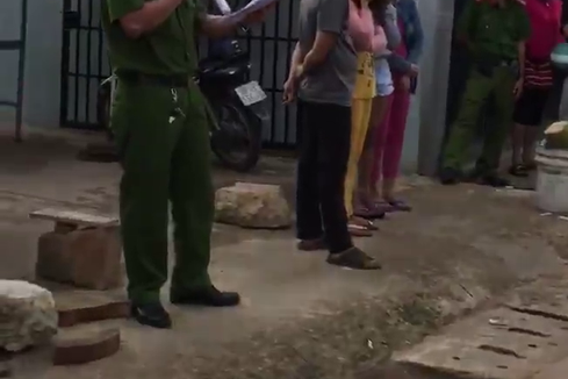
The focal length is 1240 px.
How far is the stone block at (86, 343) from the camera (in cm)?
494.9
